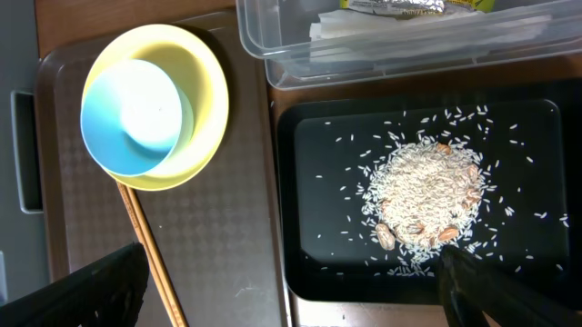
pixel (466, 75) depth value - 28 cm
which farther pixel (16, 14) vs pixel (489, 64) - pixel (16, 14)
pixel (286, 104) camera range - 32 cm
viewer distance to pixel (443, 285) - 9 cm
